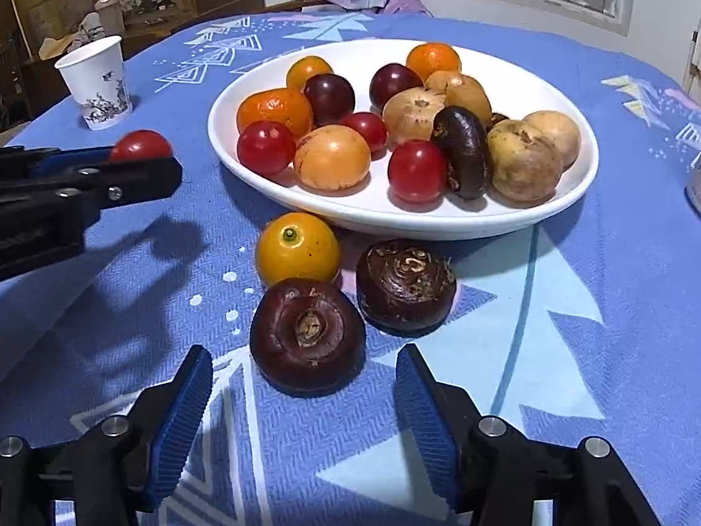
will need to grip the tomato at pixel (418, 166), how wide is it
2.9 cm
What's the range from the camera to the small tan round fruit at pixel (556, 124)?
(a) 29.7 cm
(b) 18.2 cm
b
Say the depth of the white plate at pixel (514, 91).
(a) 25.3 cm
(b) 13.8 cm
a
